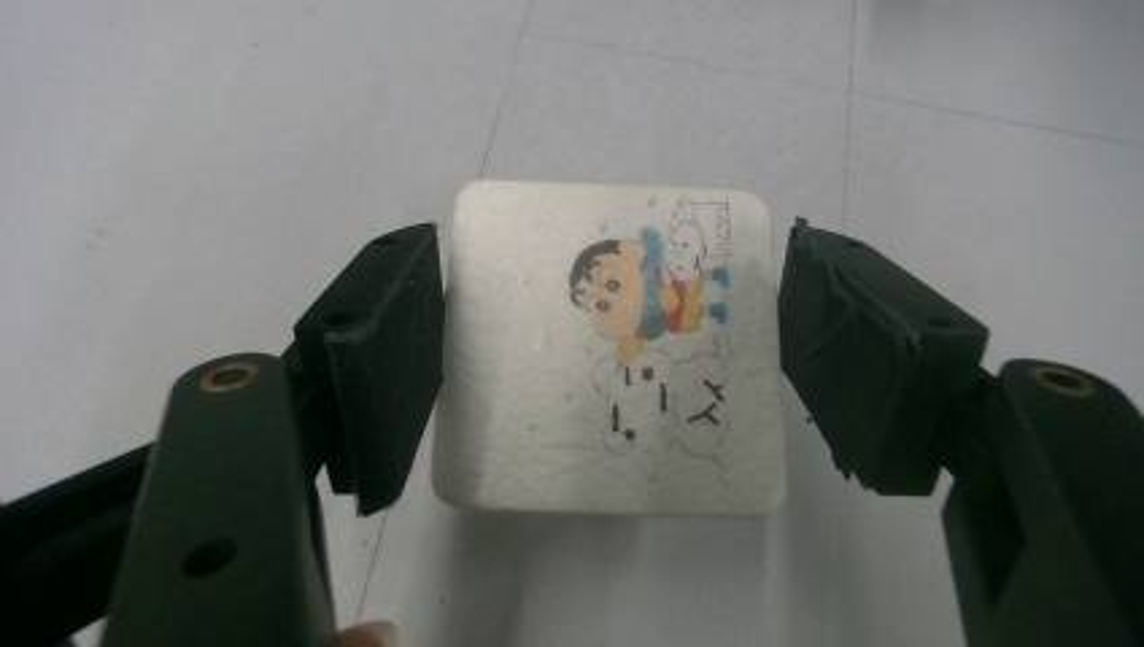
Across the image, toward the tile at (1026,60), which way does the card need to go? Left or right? right
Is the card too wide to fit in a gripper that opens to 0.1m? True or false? false
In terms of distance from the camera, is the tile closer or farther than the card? farther
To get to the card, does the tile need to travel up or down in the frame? down
